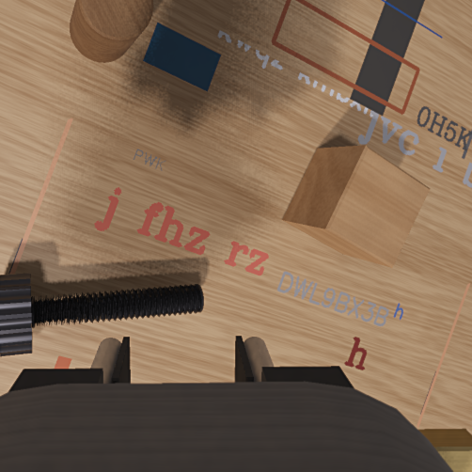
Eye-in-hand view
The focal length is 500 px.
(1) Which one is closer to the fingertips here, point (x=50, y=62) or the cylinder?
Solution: The cylinder
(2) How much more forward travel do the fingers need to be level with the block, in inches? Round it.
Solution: Roughly 5 inches
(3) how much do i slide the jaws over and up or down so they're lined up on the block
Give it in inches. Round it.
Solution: 4 inches right, 1 inch up
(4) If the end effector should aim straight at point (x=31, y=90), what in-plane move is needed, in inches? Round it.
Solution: 3 inches left, 3 inches up
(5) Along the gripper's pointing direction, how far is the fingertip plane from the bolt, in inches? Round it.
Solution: Roughly 4 inches
